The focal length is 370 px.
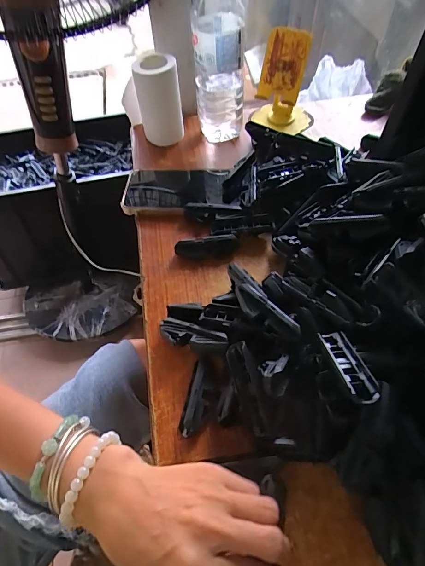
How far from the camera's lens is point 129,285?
1074 millimetres

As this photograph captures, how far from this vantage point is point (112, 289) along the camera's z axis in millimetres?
1077

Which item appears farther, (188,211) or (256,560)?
(188,211)

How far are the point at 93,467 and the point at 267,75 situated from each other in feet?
1.75

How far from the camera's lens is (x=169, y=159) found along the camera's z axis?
1.778ft

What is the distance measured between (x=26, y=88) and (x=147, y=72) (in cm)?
22.3

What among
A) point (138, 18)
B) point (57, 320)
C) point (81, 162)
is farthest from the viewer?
point (138, 18)

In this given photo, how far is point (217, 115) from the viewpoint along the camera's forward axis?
21.52 inches

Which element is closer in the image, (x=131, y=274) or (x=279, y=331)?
(x=279, y=331)

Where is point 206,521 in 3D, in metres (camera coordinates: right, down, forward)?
(-0.003, 0.137, 0.210)

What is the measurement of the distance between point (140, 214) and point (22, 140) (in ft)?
2.93

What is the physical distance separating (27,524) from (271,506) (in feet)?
0.85

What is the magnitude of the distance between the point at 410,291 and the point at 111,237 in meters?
0.94

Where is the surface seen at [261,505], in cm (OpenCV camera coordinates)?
(3.0, 13.8, 22.8)

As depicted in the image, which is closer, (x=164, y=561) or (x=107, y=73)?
(x=164, y=561)

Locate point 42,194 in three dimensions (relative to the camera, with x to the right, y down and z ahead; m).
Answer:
(-0.415, -0.216, 0.895)

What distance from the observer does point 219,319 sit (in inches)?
13.55

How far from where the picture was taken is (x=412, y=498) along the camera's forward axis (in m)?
0.24

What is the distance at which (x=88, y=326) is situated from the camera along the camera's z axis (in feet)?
3.26

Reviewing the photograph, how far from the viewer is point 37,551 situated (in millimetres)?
361

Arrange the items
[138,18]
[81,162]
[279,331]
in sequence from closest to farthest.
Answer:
[279,331] → [81,162] → [138,18]

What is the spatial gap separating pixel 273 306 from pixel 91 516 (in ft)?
0.66

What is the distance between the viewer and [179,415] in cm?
32.4
